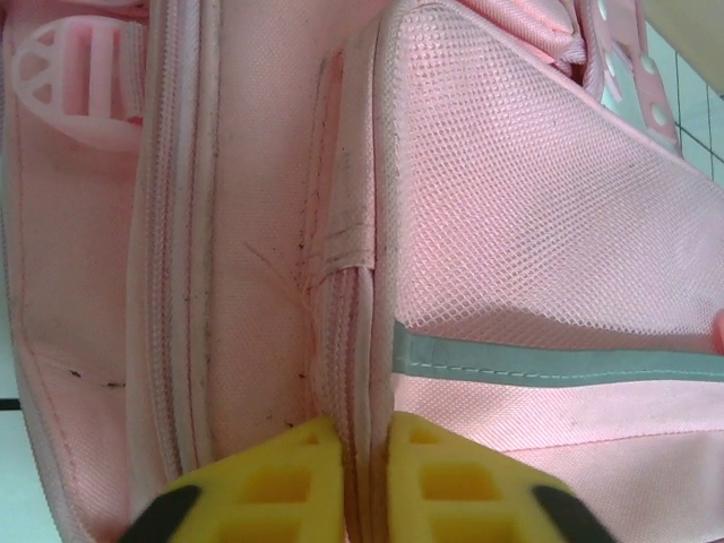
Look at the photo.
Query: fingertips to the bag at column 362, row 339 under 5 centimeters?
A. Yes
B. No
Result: A. Yes
